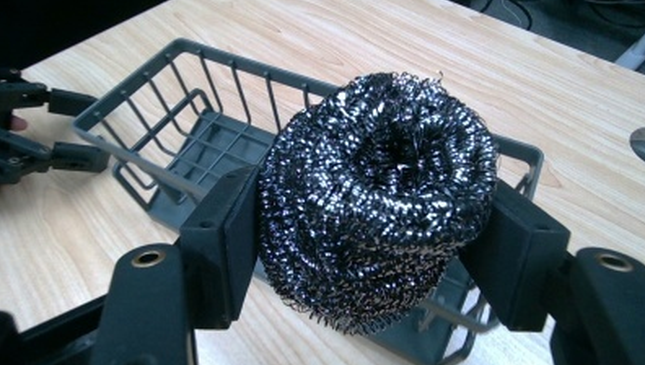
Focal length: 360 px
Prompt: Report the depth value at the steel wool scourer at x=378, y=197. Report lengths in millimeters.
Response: 71 mm

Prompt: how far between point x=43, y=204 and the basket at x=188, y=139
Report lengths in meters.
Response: 0.139 m

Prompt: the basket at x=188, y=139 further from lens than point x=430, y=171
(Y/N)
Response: Y

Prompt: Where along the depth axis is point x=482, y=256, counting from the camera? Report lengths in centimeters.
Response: 8.6 cm

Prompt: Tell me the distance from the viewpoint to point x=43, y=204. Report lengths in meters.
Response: 0.296 m

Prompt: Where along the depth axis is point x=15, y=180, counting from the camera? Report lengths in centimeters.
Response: 25.3 cm

